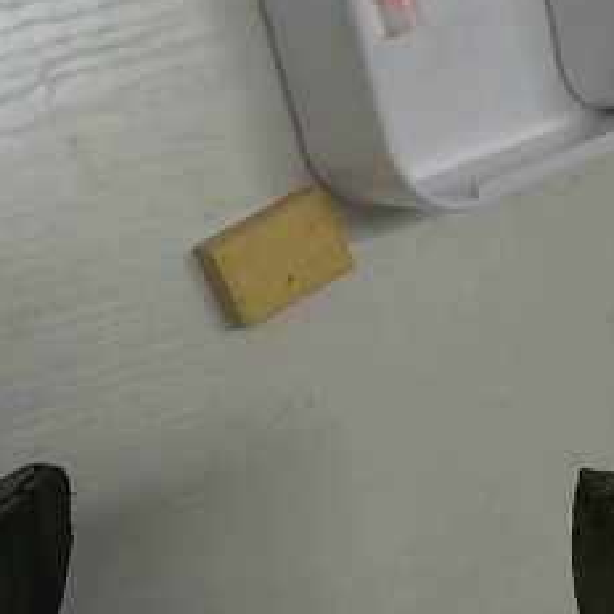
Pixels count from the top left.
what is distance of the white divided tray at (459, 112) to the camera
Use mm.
Close to 275 mm.

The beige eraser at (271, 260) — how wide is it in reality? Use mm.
Looks like 23 mm.

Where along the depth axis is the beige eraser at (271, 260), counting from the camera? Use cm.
It's roughly 24.6 cm from the lens.

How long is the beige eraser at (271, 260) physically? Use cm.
Best guess, 3.4 cm.

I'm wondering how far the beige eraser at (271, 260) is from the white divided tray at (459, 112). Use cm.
Around 7.0 cm, point to point.

